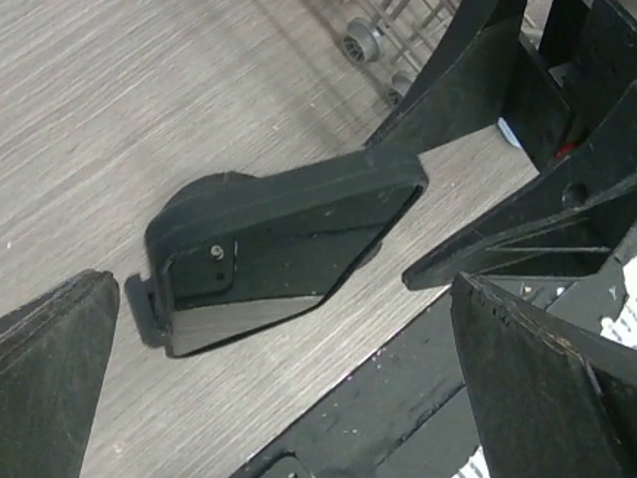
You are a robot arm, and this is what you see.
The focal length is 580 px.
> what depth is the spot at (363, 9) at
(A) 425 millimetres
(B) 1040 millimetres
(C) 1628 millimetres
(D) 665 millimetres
(A)
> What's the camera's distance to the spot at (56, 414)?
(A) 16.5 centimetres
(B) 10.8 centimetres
(B)
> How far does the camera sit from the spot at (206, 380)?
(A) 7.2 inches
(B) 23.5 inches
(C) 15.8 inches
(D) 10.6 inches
(C)
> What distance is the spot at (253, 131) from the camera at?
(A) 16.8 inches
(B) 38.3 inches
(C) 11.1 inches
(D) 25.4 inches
(A)
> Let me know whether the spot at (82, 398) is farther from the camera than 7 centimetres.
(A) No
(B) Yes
(B)
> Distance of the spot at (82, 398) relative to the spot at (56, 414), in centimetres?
1.4 centimetres
